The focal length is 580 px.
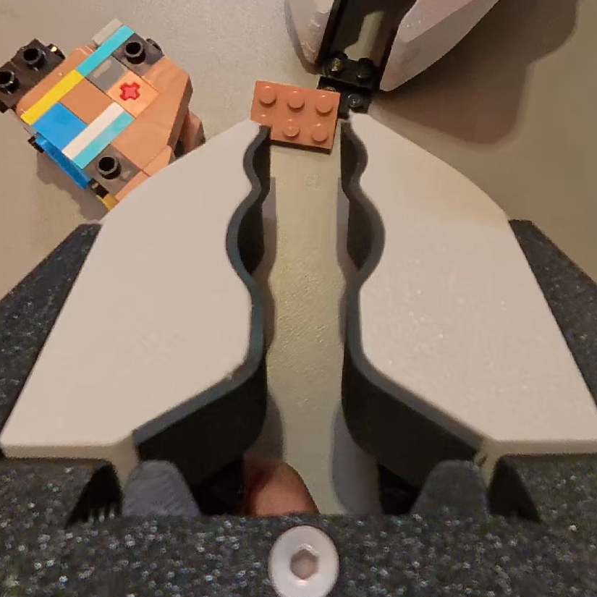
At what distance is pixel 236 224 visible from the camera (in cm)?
9.5

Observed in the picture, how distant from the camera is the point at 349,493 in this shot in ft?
0.492

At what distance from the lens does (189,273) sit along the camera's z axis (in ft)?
0.284

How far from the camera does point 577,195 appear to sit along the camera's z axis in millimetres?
163

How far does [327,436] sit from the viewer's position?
15.2 centimetres
